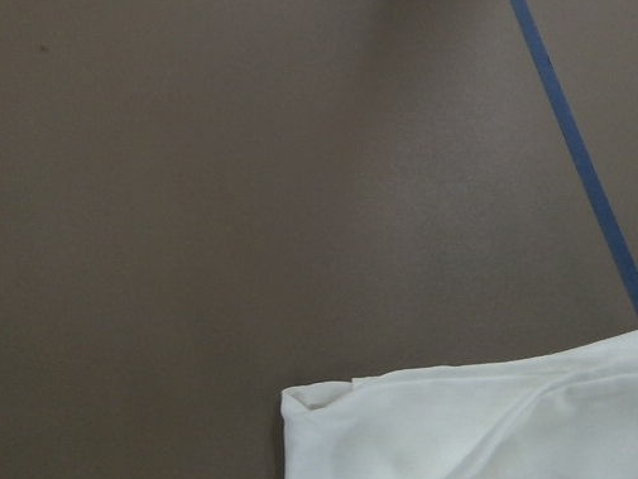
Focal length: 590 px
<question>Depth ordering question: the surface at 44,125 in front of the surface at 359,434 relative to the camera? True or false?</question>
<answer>False.</answer>
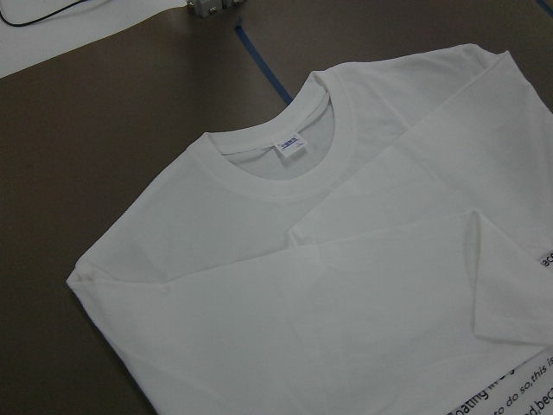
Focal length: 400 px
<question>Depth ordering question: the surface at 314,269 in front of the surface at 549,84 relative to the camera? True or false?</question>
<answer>True.</answer>
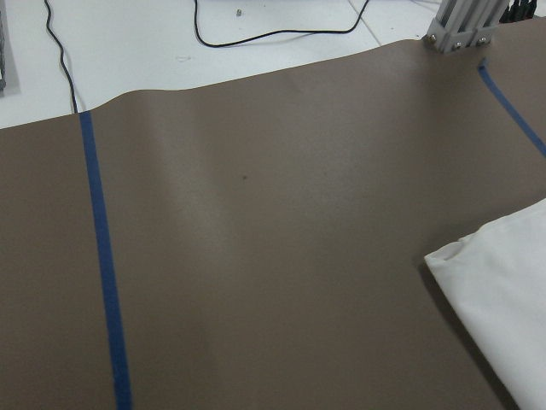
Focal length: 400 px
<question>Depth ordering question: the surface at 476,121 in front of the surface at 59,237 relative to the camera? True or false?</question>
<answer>False.</answer>
